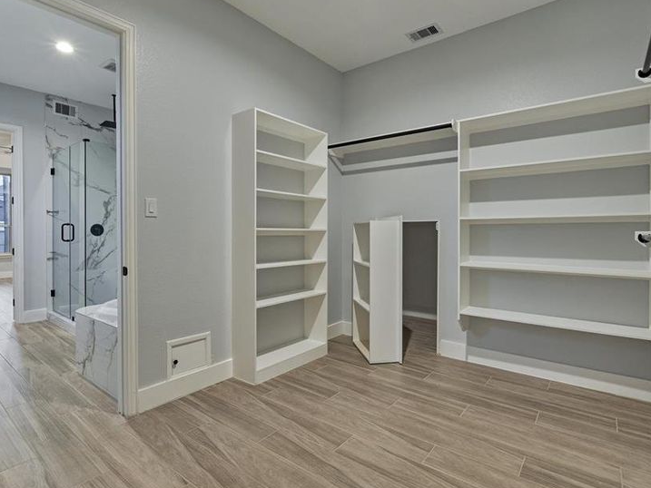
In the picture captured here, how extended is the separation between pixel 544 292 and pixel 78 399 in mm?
3353

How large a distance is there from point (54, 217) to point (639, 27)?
591 centimetres

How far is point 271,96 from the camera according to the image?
3.02m

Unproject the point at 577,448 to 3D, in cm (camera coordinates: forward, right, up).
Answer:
(183, 127, -103)

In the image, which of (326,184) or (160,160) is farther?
(326,184)

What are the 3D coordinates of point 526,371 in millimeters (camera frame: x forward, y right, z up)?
(2775, 1547, -979)

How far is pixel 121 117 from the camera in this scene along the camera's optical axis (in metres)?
2.08

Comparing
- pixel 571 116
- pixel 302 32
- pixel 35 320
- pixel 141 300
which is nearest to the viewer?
pixel 141 300

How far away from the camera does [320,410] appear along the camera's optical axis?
219cm

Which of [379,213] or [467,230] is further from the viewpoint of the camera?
[379,213]

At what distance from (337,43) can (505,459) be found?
11.0 ft

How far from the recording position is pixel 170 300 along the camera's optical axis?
7.55 feet

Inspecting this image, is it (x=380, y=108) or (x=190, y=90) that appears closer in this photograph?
(x=190, y=90)

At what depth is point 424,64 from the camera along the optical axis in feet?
10.6

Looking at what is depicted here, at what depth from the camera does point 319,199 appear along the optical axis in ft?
10.2

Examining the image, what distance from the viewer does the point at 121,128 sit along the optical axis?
2076 mm

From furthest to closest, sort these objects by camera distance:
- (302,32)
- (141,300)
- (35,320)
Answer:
(35,320), (302,32), (141,300)

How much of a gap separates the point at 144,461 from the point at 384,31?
3438mm

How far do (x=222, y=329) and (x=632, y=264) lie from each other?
113 inches

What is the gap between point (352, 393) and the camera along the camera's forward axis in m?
2.43

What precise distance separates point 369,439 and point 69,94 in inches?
199

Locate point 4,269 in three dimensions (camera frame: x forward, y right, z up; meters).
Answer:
(7.94, -7.32, -0.58)

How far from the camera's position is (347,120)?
12.5ft
